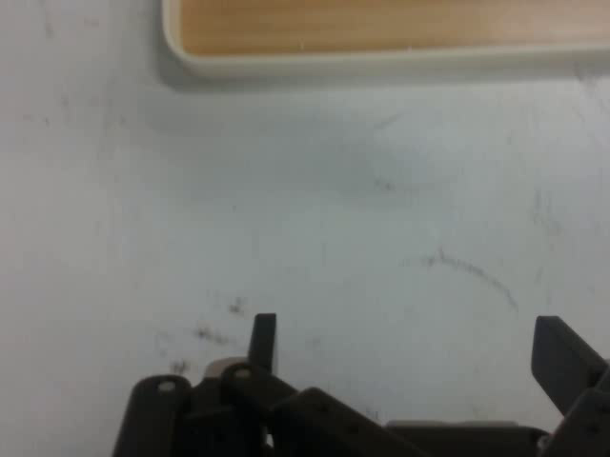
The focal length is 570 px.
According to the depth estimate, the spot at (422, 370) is 11.8 inches from the camera.
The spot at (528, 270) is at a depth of 11.9 inches.
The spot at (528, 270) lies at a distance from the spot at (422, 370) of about 3.0 inches.
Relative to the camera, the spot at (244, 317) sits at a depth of 12.0 inches.
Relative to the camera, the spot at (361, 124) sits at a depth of 12.3 inches.
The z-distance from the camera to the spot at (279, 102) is 12.3 inches.
